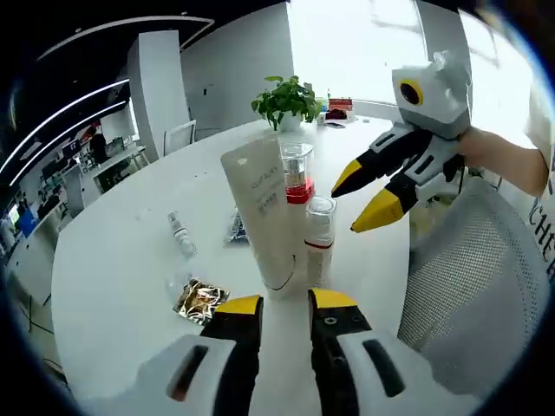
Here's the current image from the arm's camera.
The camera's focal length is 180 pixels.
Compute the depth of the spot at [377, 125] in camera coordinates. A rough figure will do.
About 114 cm.
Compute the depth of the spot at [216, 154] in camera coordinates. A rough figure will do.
About 74 cm.
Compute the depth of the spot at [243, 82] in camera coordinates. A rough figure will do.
About 230 cm.
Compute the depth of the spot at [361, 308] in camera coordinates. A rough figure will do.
About 18 cm.
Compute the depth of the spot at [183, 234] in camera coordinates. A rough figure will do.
About 29 cm.
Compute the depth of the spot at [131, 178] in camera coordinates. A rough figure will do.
About 71 cm.
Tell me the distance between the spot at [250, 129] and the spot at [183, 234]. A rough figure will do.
About 103 cm.
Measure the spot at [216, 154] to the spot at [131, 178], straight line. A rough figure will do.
About 51 cm.
